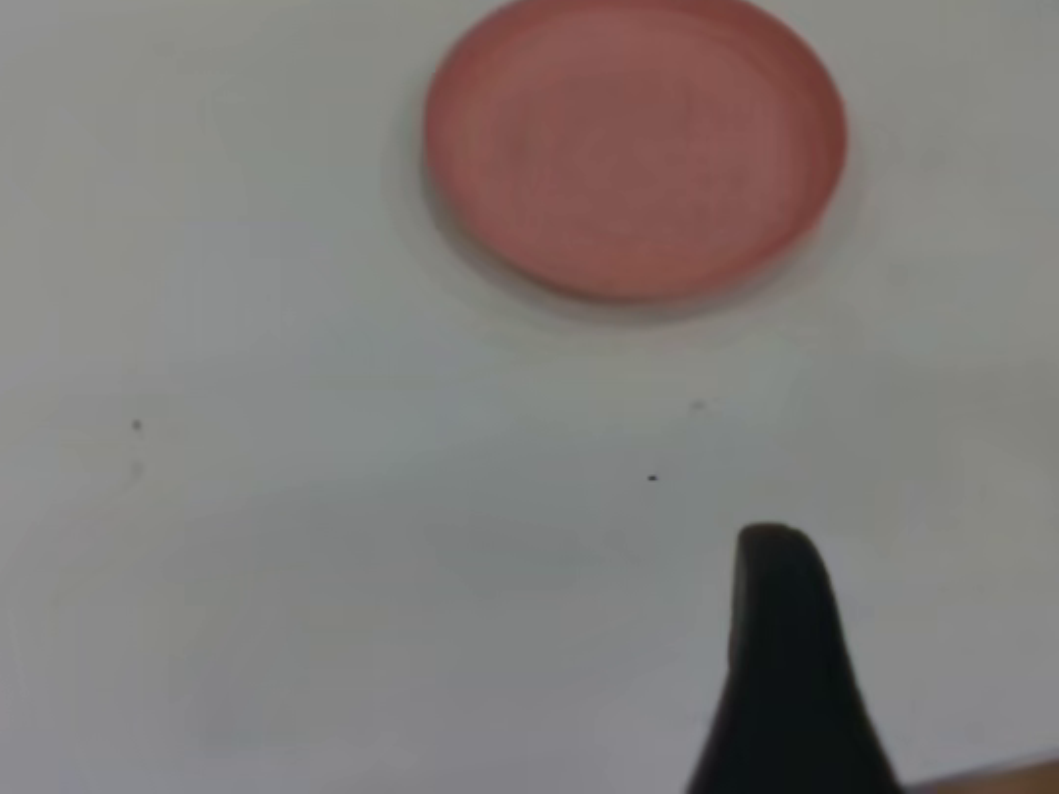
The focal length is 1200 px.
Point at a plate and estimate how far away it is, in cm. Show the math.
Position in the image: (634, 136)
Opposite edges: (424, 138), (846, 138)
Size in the image = 846 - 424 = 422 px
True size ≈ 19.6 cm
Distance = focal length · true size / size in the image = 1200 · 19.6 / 422 = 55.7 cm
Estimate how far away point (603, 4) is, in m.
0.609
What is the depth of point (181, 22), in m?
0.610
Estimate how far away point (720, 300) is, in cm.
53.0
